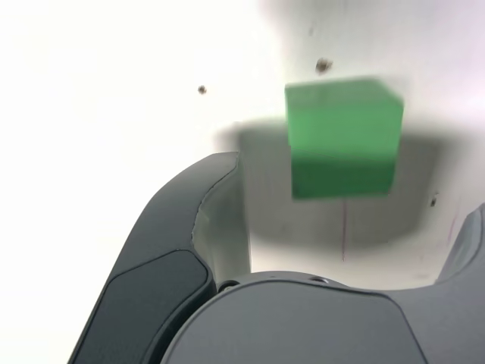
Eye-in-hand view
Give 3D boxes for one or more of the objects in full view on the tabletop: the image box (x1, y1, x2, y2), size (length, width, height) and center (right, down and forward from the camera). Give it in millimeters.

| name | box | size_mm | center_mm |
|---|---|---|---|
| green cube | [285, 79, 403, 199] | [40, 38, 40] | [40, -21, 128] |

